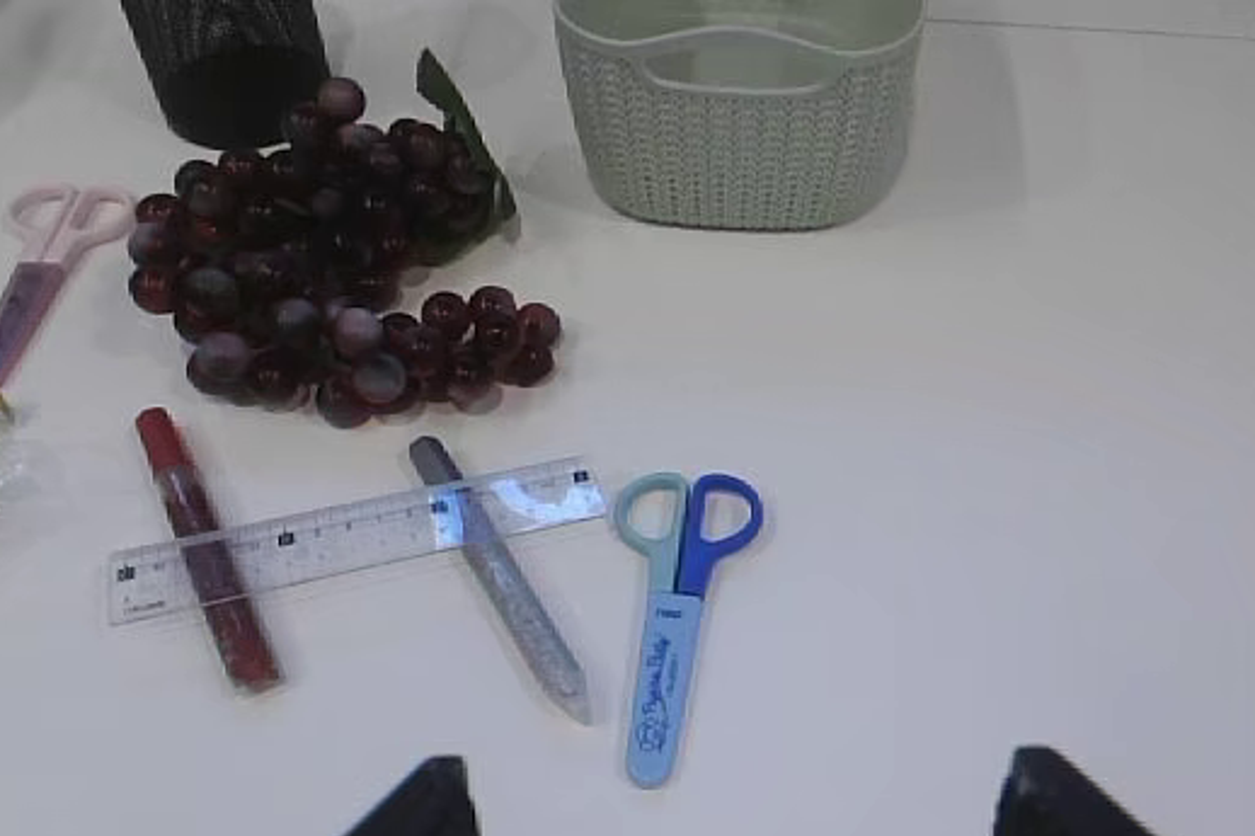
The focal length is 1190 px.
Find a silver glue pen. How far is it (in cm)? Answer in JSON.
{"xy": [488, 556], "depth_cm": 39.9}
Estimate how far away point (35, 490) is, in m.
0.43
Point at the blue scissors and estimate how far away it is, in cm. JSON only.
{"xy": [682, 558], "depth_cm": 41.0}
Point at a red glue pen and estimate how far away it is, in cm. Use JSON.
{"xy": [231, 611], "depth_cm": 38.2}
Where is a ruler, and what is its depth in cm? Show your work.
Pixel: (342, 539)
Endpoints: (111, 590), (596, 487)
Size in the image = √((596 − 111)² + (590 − 487)²) = 496 px
Real size ≈ 15.9 cm
Depth = focal length × real size / size in the image = 1190 × 15.9 / 496 = 38.1 cm
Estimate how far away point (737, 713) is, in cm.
38.2
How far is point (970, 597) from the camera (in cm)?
41.3
